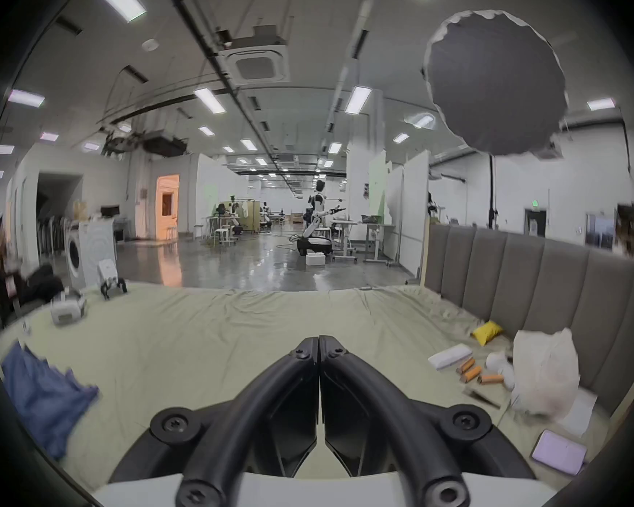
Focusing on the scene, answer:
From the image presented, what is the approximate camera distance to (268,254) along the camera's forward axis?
4.338 metres

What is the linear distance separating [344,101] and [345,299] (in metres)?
6.777

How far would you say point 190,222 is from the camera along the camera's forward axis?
605.8cm

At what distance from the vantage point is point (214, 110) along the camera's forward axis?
3.767 m

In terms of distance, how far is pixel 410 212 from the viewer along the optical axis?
285.7 centimetres

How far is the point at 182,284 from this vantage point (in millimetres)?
2450

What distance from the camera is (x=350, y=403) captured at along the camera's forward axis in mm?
67

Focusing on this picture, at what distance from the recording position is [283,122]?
21.694 feet

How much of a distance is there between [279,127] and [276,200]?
297.0 centimetres

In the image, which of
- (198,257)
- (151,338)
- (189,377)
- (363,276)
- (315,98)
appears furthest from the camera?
(315,98)

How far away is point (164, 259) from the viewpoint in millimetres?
3592

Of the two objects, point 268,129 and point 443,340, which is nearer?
point 443,340

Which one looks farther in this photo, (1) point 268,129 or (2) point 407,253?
(1) point 268,129

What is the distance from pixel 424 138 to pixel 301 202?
5.461m

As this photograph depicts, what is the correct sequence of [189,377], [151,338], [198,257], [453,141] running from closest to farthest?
[189,377] < [151,338] < [198,257] < [453,141]

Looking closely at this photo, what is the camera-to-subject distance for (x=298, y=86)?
491.2 cm

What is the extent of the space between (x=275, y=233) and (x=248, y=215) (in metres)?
1.155

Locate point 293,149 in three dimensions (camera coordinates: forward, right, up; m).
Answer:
(7.212, -0.929, 3.978)

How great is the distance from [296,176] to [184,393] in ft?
24.188

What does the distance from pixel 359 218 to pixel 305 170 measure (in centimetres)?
289.1

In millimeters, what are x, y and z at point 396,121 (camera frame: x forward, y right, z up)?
(5670, 2655, 4429)

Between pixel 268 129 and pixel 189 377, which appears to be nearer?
pixel 189 377

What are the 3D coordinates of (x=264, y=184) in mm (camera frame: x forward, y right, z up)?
(7062, -1898, 2494)
